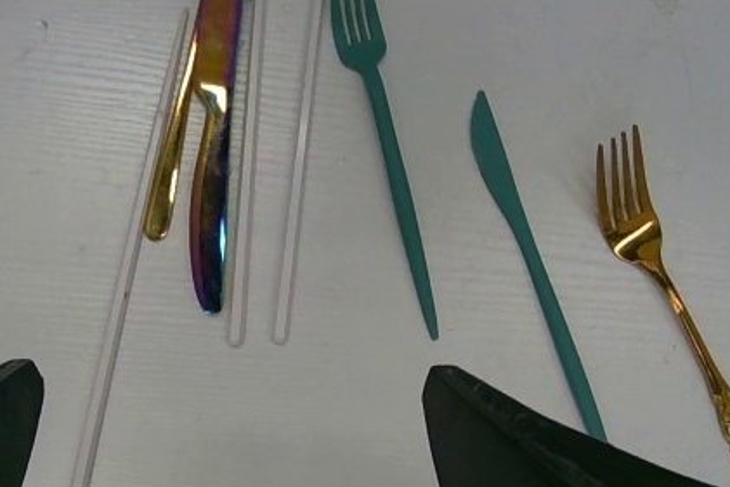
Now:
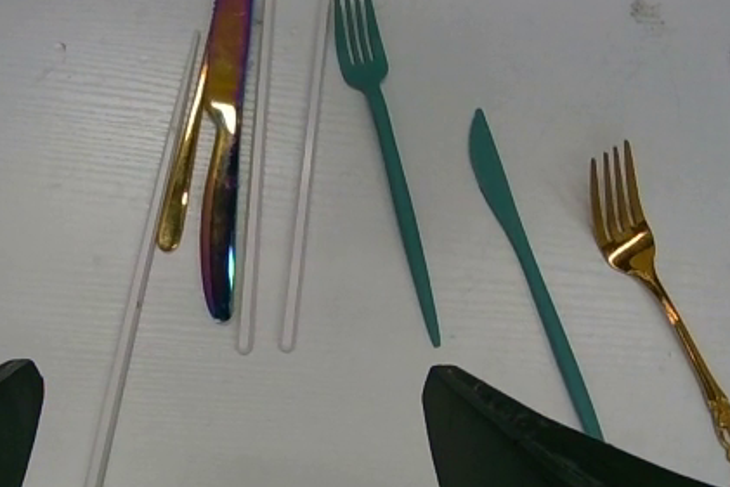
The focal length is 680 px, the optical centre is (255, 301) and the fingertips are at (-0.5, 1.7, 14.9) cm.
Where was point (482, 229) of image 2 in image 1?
[483, 217]
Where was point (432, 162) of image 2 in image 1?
[432, 146]
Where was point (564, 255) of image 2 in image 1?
[567, 244]
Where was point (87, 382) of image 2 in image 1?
[73, 375]
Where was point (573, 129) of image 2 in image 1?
[579, 112]
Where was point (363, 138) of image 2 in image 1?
[359, 121]
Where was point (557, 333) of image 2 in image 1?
[559, 325]
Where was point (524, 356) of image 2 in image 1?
[525, 348]
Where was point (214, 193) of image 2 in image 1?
[203, 179]
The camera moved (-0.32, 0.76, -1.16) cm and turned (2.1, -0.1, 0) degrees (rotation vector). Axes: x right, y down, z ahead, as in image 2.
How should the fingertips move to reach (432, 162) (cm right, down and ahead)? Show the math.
Match in image 1: (432, 146)
Lens distortion: small, but there's too little parallax to triangulate reliably
Estimated depth ≈ 32.9 cm
Right of the camera = (x − centre x) × depth / focal length = (432 − 255) × 32.9 / 680 = 8.6 cm
Down from the camera = (y − centre y) × depth / focal length = (162 − 301) × 32.9 / 680 = -6.7 cm
From the fingertips = (right, down, depth) − fingertips = (8.6, -6.7, 32.9) − (-0.5, 1.7, 14.9) = (9.1, -8.4, 18.0) cm
Would closing now pinch that exact spot? no
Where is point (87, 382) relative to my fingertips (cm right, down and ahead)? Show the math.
Match in image 1: (73, 375)
Lens distortion: small, but there's too little parallax to triangulate reliably
Estimated depth ≈ 32.5 cm
Right of the camera = (x − centre x) × depth / focal length = (87 − 255) × 32.5 / 680 = -8.0 cm
Down from the camera = (y − centre y) × depth / focal length = (382 − 301) × 32.5 / 680 = 3.9 cm
From the fingertips = (right, down, depth) − fingertips = (-8.0, 3.9, 32.5) − (-0.5, 1.7, 14.9) = (-7.5, 2.2, 17.6) cm
Would closing now pinch that exact spot? no
